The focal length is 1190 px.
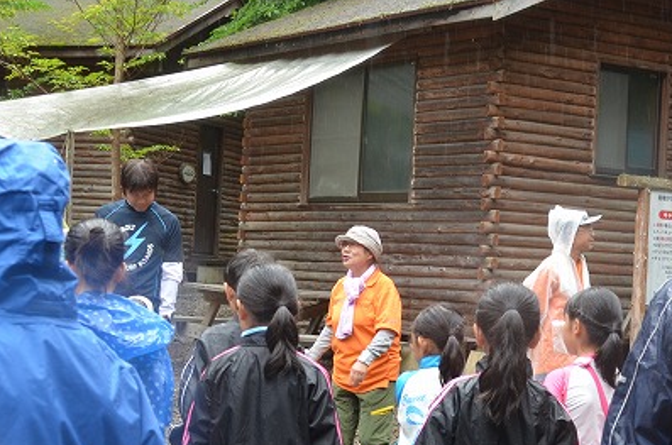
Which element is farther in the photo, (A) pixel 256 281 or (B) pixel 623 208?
(B) pixel 623 208

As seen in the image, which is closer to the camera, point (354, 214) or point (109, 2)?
point (354, 214)

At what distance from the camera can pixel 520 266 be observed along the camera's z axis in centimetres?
1271

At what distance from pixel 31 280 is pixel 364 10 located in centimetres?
1180

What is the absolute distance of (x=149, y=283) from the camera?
26.0ft

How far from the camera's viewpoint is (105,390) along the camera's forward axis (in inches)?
105

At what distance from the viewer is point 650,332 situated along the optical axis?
3.26 metres

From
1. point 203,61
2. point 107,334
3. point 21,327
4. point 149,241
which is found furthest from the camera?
point 203,61

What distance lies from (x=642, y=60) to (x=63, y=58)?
37.4ft

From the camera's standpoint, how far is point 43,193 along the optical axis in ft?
8.71

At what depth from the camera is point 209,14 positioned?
21.5m

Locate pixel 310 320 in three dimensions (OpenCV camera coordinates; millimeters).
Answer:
(-301, 1181, 14358)

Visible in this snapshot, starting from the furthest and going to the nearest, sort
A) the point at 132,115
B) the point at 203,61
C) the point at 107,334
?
1. the point at 203,61
2. the point at 132,115
3. the point at 107,334

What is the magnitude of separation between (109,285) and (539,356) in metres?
3.53

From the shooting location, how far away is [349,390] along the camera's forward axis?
26.3 ft

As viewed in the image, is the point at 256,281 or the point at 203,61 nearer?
the point at 256,281

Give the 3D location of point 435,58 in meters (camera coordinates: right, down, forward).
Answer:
(1.12, -1.83, 13.34)

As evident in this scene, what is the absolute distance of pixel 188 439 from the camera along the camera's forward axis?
4512mm

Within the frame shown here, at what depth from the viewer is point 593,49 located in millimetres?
13143

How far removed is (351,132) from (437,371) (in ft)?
30.8

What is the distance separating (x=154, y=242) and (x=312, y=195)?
6992mm

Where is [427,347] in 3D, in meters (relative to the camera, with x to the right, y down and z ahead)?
(0.43, 0.59, 5.62)

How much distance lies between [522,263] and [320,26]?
3606 mm
